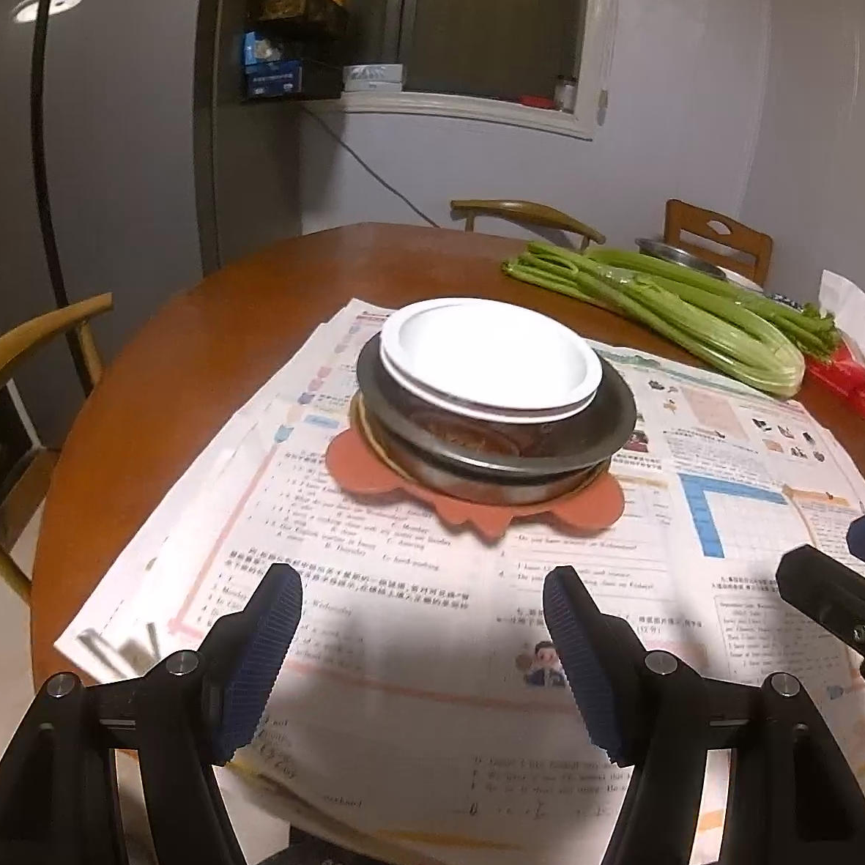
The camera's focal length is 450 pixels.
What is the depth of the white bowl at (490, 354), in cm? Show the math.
Physical size ≈ 10.6 cm
Opposite edges: (381, 340), (601, 370)
Size in the image = √((601 - 381)² + (370 - 340)²) = 222 px
Depth = focal length · physical size / size in the image = 450 · 10.6 / 222 = 21.5 cm
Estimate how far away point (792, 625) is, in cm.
18.7
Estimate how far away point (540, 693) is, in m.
0.17
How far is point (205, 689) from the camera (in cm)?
6.6
